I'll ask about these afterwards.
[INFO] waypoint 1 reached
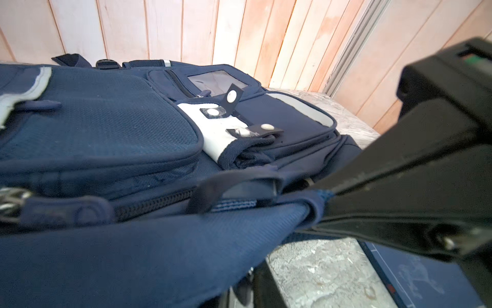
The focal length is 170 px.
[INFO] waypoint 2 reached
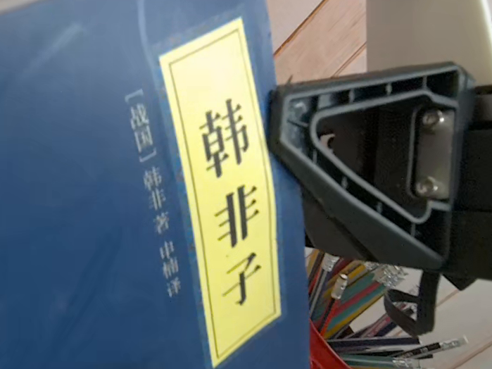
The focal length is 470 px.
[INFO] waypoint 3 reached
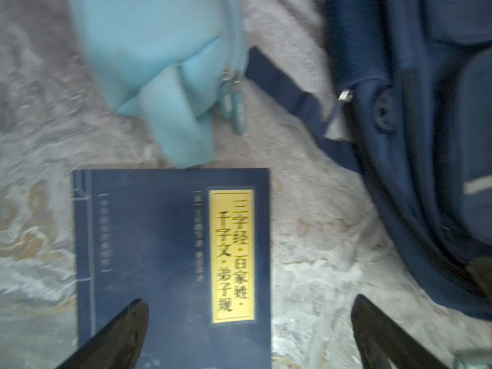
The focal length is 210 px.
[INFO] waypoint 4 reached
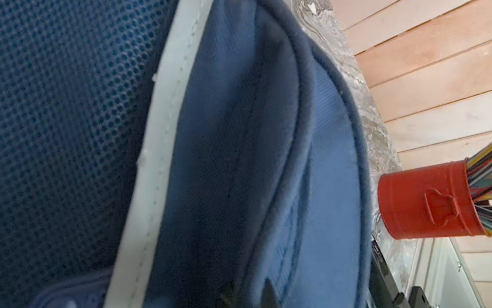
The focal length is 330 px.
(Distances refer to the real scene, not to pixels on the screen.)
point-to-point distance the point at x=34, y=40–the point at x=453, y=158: 70 centimetres
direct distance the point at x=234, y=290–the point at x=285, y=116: 4 centimetres
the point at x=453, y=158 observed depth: 62 centimetres
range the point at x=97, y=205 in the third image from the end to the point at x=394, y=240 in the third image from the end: 10 centimetres
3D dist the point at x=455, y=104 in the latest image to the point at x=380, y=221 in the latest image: 26 centimetres
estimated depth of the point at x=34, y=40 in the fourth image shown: 9 centimetres
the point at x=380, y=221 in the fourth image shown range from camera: 49 centimetres
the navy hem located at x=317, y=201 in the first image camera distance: 8 centimetres
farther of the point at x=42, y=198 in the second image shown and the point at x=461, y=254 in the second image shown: The point at x=461, y=254 in the second image shown
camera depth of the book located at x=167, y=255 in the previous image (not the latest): 15 centimetres
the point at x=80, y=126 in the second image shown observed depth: 9 centimetres
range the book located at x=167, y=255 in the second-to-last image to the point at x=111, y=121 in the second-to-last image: 10 centimetres
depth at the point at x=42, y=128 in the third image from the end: 9 centimetres
